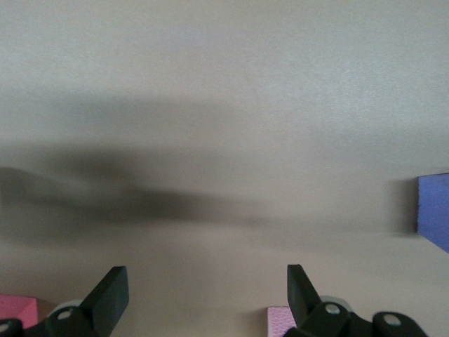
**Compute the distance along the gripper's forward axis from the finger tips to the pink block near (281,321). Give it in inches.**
3.7 in

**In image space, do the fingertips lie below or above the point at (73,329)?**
above

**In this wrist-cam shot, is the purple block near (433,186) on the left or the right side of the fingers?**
right

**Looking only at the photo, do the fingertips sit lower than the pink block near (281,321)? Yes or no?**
no

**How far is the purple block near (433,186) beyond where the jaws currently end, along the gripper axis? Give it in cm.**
7.4 cm

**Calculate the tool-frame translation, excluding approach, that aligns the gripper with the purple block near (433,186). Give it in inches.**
right 7.6 in, up 1.4 in

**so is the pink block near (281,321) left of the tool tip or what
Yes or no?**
no

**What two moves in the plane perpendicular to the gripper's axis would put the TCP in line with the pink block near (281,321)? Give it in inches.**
right 2.6 in, down 4.0 in

